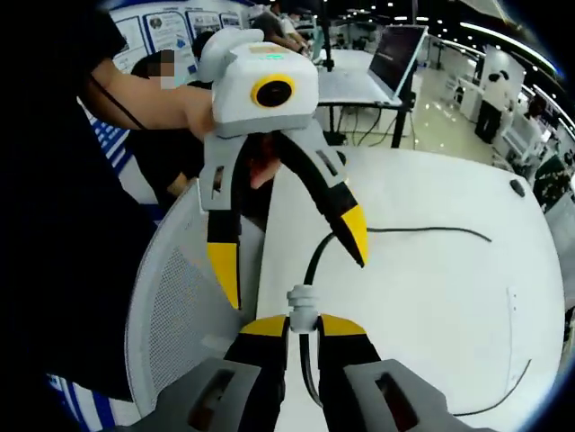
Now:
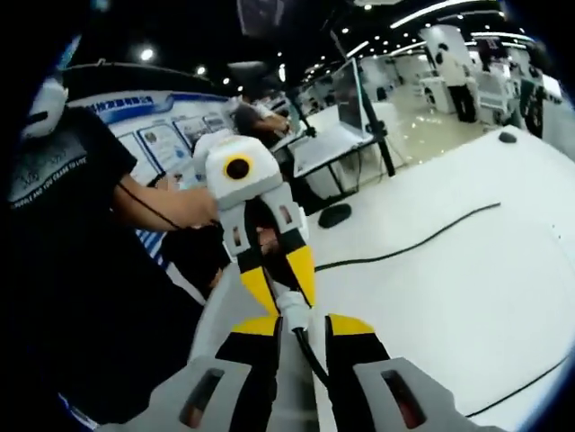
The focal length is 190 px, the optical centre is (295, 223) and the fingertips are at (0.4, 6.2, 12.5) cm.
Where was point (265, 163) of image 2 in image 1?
[310, 95]
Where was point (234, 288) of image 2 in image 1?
[194, 221]
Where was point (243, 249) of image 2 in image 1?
[219, 207]
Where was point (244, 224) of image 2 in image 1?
[234, 166]
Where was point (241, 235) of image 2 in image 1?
[224, 179]
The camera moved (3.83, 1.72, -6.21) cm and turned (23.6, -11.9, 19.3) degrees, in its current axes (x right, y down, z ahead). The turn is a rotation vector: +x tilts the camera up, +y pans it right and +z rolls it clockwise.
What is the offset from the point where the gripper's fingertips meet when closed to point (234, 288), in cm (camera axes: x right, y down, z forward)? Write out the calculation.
Match in image 1: (194, 221)
Lens distortion: too large to triangulate
Depth ≈ 32.0 cm
Right of the camera ≈ -11.1 cm
Down from the camera ≈ 11.8 cm
From the fingertips = (right, down, depth) - fingertips = (-11.1, 11.8, 32.0) - (0.4, 6.2, 12.5) = (-11.5, 5.6, 19.5) cm
If I closed now, would that point be between the fingertips? no
